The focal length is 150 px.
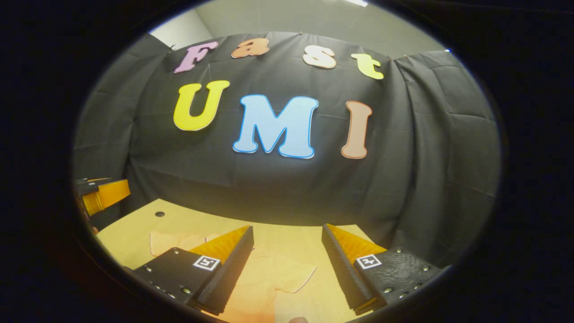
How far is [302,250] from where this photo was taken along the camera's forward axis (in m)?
0.43

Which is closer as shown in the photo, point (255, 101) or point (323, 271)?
point (323, 271)

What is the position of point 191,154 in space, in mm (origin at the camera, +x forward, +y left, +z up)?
(566, 451, 57)

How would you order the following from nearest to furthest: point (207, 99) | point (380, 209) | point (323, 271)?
point (323, 271) → point (207, 99) → point (380, 209)

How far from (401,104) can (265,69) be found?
2.707ft

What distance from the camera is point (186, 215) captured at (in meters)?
0.50

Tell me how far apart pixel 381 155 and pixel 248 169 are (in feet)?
2.14

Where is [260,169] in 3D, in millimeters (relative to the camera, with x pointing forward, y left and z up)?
(595, 114, -20)

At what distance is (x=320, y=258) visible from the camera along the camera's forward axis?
383 millimetres

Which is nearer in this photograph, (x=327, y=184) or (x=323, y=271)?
(x=323, y=271)

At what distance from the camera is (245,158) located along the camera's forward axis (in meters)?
0.59

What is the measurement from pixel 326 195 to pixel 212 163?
54.3 centimetres

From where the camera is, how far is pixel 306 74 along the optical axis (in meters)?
0.58

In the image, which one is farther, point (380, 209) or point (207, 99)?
point (380, 209)

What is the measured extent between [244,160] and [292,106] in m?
0.34

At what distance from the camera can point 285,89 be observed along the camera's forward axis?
1.899 feet

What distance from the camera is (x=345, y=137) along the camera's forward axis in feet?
2.00

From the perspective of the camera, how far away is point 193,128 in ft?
1.80

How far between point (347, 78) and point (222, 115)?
67.6 cm

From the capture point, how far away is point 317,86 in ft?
1.92

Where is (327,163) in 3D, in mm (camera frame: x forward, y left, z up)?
(616, -177, 6)

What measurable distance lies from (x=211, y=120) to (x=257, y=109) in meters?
0.22

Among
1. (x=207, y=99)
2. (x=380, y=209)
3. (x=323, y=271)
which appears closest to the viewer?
(x=323, y=271)
